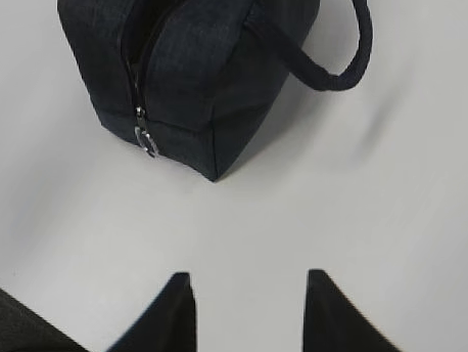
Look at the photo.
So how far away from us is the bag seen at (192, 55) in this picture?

12.3 inches

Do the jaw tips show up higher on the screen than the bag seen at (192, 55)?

no

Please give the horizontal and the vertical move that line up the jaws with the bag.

1.1 inches to the left, 1.0 inches up

